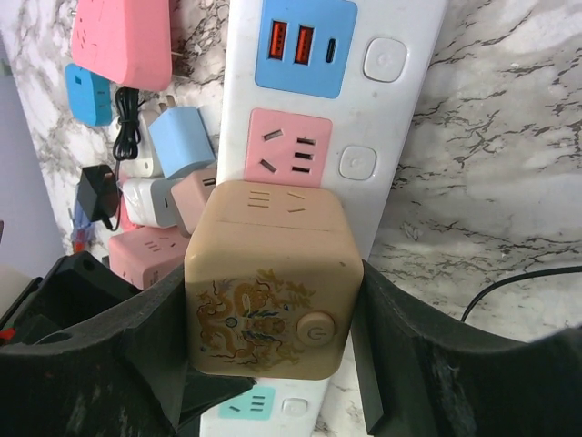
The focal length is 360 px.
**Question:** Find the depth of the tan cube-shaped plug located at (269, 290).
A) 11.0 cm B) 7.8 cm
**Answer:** A

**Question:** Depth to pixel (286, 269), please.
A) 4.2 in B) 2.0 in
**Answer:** A

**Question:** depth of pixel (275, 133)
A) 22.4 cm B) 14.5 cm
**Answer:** B

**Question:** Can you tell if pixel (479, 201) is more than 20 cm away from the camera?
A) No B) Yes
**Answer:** A

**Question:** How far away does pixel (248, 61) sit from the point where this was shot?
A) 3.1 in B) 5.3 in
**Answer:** B

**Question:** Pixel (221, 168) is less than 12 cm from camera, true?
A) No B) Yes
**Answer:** A

